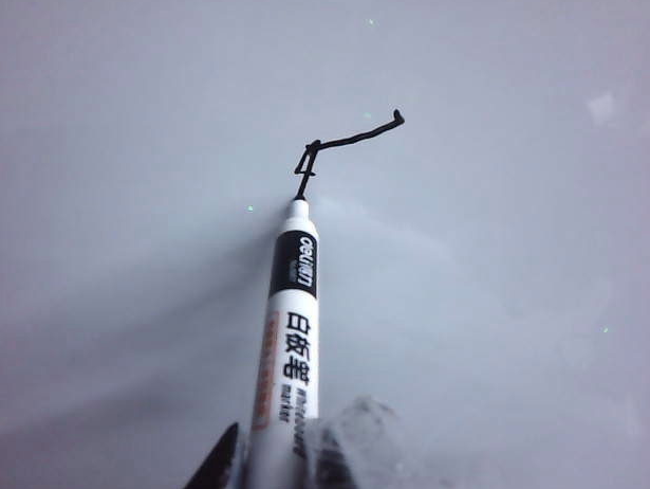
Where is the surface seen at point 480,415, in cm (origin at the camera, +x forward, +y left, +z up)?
(18.2, -5.9, -6.4)

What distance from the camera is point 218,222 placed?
0.661ft

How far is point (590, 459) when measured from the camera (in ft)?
0.564

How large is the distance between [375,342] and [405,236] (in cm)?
4.5

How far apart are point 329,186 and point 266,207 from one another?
0.092 feet

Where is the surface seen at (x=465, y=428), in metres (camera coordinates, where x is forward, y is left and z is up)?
(0.185, -0.054, -0.070)

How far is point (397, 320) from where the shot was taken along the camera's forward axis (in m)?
0.185

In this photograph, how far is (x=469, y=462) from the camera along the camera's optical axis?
188 millimetres

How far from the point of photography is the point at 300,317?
0.123m

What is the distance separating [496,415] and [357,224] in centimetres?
8.8

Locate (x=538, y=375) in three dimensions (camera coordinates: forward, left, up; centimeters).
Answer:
(17.2, -7.6, -4.6)

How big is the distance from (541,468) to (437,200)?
0.106 m

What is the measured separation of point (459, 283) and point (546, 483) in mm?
82

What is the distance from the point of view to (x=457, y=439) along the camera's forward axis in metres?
0.187

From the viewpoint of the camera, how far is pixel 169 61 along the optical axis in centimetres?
19.6

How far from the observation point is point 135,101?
0.667ft

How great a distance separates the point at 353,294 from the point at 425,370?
0.040 m

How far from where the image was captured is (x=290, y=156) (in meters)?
0.186
